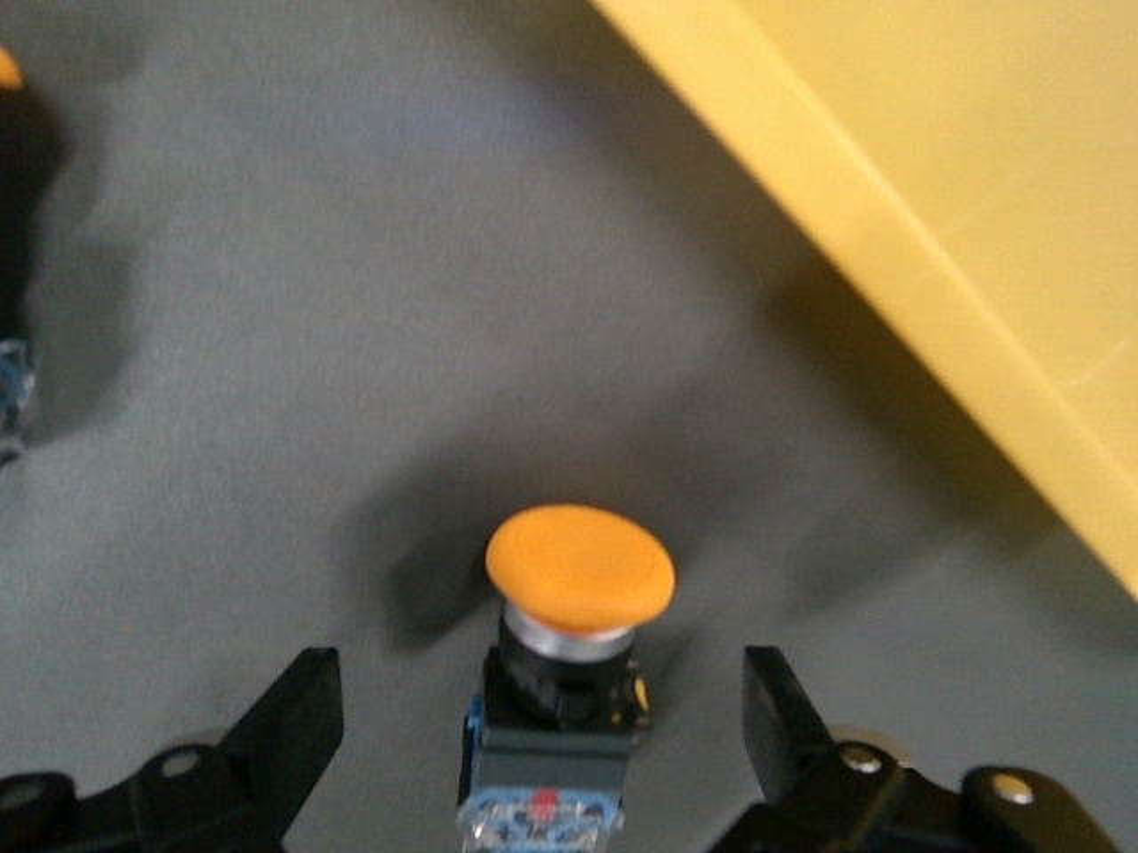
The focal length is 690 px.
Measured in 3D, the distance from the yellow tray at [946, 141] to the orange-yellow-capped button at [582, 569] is 11cm.
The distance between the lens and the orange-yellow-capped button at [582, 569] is 13cm.
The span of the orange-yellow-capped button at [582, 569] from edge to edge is 4cm.
